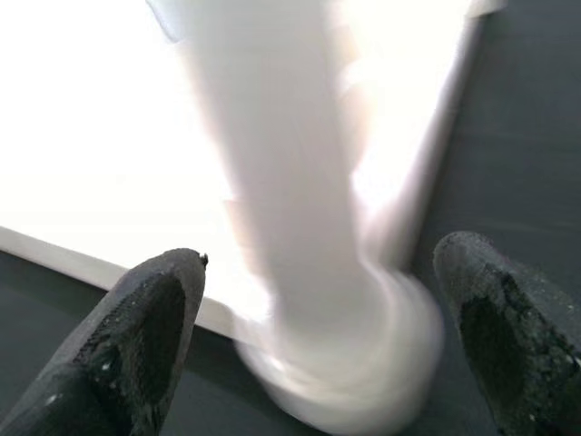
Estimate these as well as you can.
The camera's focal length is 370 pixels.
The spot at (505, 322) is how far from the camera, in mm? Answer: 69 mm
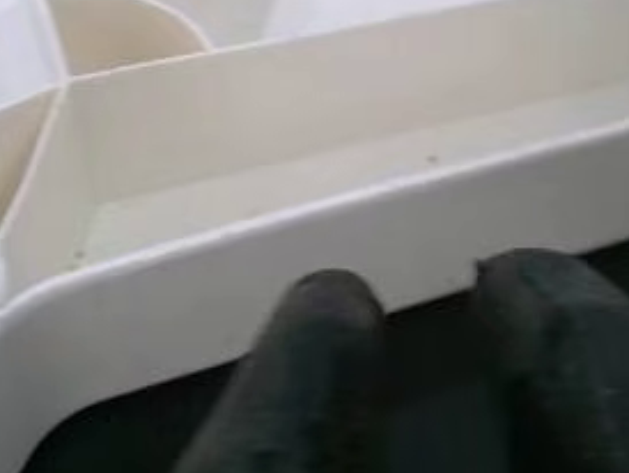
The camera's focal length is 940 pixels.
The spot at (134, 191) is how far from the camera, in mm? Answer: 185 mm
